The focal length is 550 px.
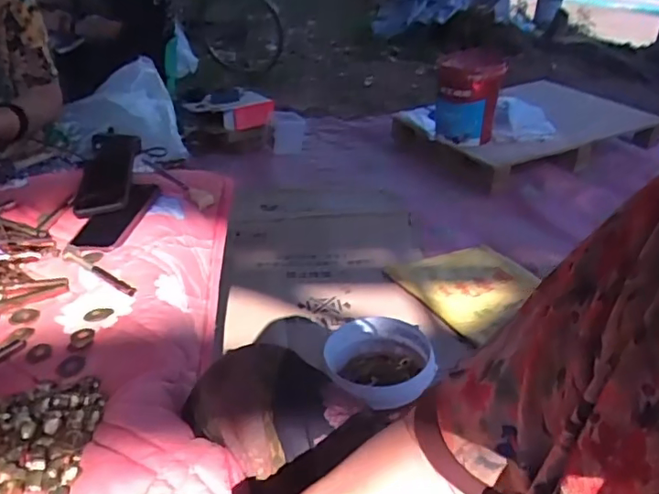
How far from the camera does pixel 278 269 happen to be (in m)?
1.708

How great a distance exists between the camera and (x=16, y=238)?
75.5 cm

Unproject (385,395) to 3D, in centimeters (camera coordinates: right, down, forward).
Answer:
(10.1, 26.7, 98.1)

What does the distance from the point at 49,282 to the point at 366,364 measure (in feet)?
2.233

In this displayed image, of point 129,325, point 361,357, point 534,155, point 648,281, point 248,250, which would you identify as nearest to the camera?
point 648,281

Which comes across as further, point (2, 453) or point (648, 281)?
point (2, 453)

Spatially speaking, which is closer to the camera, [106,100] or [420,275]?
[420,275]

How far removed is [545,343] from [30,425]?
16.00 inches

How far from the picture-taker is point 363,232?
1.914 metres

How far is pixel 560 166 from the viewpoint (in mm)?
2624

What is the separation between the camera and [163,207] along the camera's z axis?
2.750 feet

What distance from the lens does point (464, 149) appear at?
2.622 metres

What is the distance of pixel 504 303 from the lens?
1620 millimetres

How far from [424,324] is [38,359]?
1094 millimetres

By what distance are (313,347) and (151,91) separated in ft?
5.567

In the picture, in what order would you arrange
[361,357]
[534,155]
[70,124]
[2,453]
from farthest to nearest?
[534,155] → [70,124] → [361,357] → [2,453]

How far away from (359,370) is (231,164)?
70.46 inches

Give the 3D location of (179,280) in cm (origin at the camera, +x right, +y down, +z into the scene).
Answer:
(-19.2, 4.3, 70.3)

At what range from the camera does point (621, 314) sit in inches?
8.93

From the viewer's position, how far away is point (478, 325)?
1.527m

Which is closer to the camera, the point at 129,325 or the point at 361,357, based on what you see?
the point at 129,325

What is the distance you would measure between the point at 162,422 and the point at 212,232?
0.472 metres

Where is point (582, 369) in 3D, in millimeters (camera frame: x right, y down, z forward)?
(113, 55, 244)
